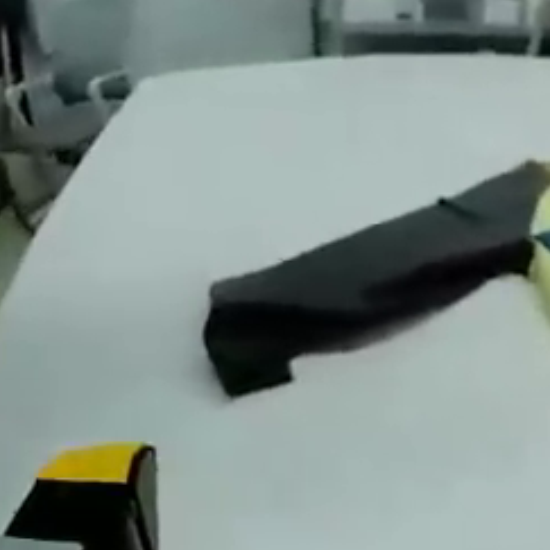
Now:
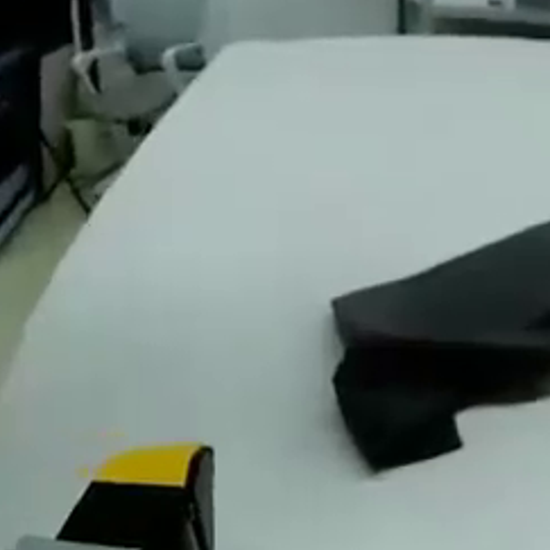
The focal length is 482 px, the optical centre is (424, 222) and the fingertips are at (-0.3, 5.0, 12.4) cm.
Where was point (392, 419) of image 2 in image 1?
[241, 365]
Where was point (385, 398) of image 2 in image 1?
[238, 350]
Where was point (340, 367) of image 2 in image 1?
[206, 331]
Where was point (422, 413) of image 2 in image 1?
[264, 360]
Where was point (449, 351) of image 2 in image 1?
[288, 315]
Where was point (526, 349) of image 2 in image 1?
[348, 314]
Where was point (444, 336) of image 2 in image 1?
[282, 304]
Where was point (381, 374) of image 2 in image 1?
[236, 334]
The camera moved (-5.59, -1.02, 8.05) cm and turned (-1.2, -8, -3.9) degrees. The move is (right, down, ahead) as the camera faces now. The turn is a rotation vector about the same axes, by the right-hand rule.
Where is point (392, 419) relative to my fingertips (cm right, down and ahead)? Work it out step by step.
In image 1: (241, 365)
Lens distortion: too large to triangulate
Depth ~ 16.7 cm
Right of the camera ~ -1.2 cm
Down from the camera ~ 7.3 cm
Offset = (right, down, depth) - fingertips = (-1.2, 7.3, 16.7) - (-0.3, 5.0, 12.4) = (-0.9, 2.3, 4.3) cm
Between the fingers? no
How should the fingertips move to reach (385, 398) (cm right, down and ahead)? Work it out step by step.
In image 1: (238, 350)
Lens distortion: too large to triangulate
Depth ~ 17.2 cm
Right of the camera ~ -1.5 cm
Down from the camera ~ 6.6 cm
Offset = (right, down, depth) - fingertips = (-1.5, 6.6, 17.2) - (-0.3, 5.0, 12.4) = (-1.2, 1.6, 4.8) cm
Between the fingers? no
